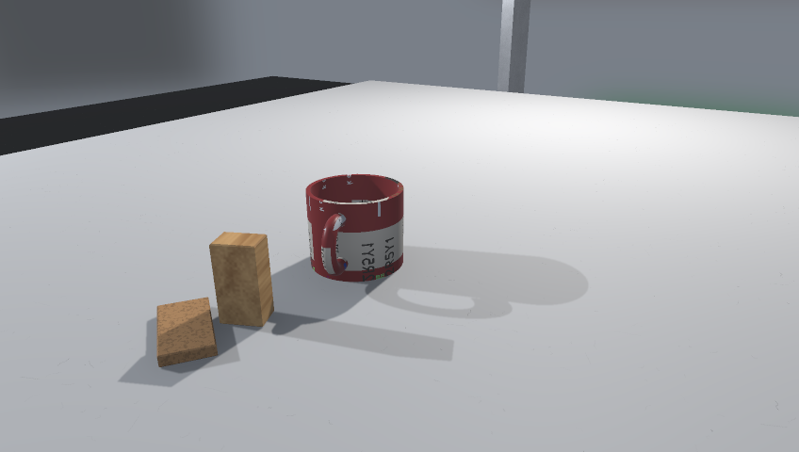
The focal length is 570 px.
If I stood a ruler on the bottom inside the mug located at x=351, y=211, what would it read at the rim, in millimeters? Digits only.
58
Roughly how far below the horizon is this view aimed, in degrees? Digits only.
22
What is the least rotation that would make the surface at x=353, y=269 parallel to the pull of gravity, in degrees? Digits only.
1
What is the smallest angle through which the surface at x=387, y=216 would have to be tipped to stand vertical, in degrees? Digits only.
0
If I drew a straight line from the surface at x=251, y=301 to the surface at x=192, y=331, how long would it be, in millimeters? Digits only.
38
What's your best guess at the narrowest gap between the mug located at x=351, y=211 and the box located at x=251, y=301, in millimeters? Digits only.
36
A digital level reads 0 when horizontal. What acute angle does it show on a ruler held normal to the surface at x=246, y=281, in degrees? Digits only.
0
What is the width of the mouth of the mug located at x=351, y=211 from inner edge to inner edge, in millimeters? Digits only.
67
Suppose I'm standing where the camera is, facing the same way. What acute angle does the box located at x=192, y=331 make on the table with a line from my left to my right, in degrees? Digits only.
69
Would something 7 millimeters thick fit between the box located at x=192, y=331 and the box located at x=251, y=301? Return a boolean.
False
